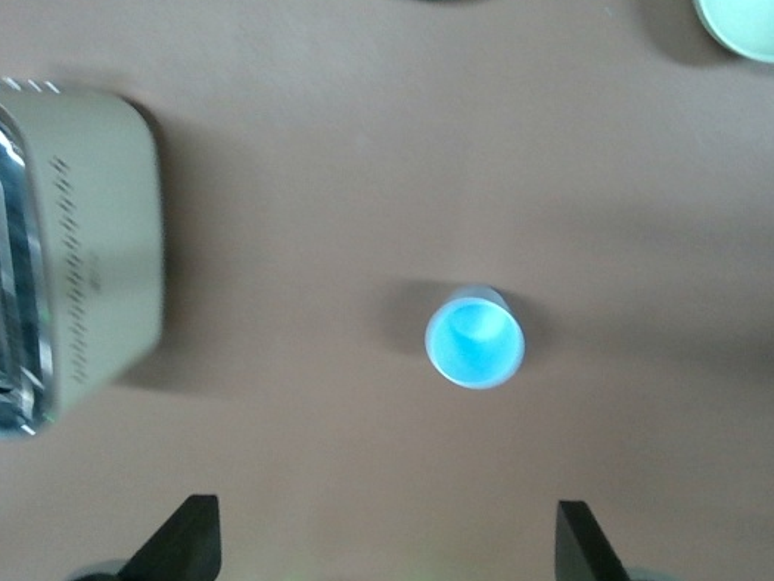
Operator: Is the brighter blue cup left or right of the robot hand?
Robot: Right.
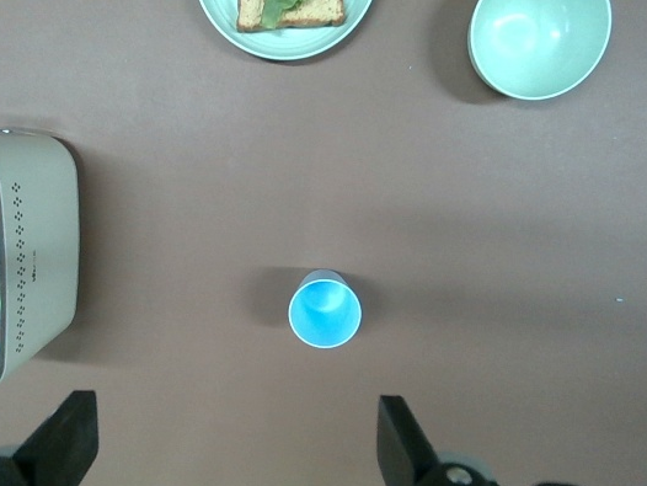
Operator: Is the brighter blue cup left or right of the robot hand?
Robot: Right.
